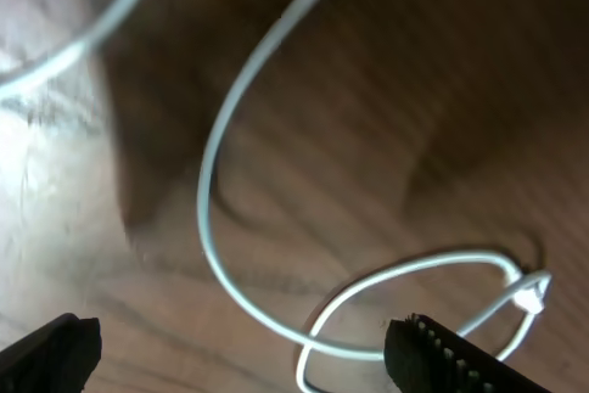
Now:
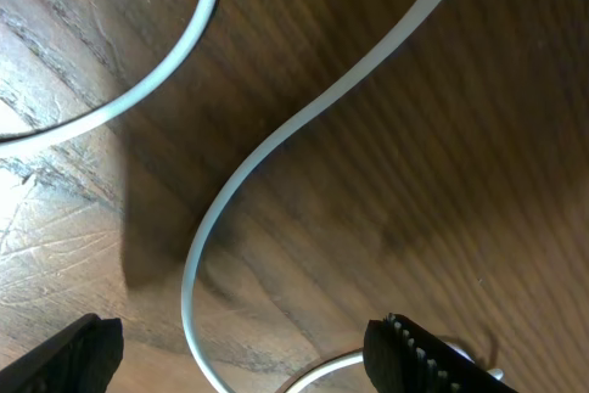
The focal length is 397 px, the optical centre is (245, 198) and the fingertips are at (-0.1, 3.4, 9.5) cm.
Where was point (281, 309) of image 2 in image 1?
[304, 229]
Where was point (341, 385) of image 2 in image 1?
[375, 301]
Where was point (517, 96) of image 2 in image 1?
out of view
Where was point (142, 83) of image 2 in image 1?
[113, 6]
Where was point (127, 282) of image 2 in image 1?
[143, 213]
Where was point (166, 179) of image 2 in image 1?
[161, 100]
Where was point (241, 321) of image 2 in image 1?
[265, 245]
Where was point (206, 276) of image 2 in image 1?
[221, 201]
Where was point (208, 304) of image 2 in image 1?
[228, 230]
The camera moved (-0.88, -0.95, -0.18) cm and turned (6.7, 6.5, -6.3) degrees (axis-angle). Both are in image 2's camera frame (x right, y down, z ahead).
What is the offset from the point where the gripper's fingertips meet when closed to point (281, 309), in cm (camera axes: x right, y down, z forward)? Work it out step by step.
In image 1: (304, 229)
Lens distortion: small
Without the rotation = (304, 229) rotated by (-6.7, -6.5, 6.3) degrees = (253, 280)
Disparity in y = 280 − 309 = -29 px
Pixels from centre = 280 − 198 = 82 px
Depth = (focal length × move down − pixels from centre × move ahead) / disparity = (397 × (-0.95) − 82 × (-0.18)) / (-29) = (-377.15 − (-14.76)) / (-29) = -362.39 / (-29) = 12.5 cm
Right of the camera = (x − centre x) × depth / focal length = (281 − 245) × 12.5 / 397 = 1.1 cm
Down from the camera = (y − centre y) × depth / focal length = (309 − 198) × 12.5 / 397 = 3.5 cm
From the fingertips = (right, down, depth) − fingertips = (1.1, 3.5, 12.5) − (-0.1, 3.4, 9.5) = (1.2, 0.1, 3.0) cm
Is that point where the fingertips would close? no
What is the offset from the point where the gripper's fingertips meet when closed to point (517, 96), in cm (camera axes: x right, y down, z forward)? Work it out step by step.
In image 1: out of view, so can't triangulate
Depth ≈ 9.9 cm
Right of the camera = (x − centre x) × depth / focal length = (517 − 245) × 9.9 / 397 = 6.8 cm
Down from the camera = (y − centre y) × depth / focal length = (96 − 198) × 9.9 / 397 = -2.5 cm
From the fingertips = (right, down, depth) − fingertips = (6.8, -2.5, 9.9) − (-0.1, 3.4, 9.5) = (6.9, -5.9, 0.4) cm
Is that point where the fingertips would close? no
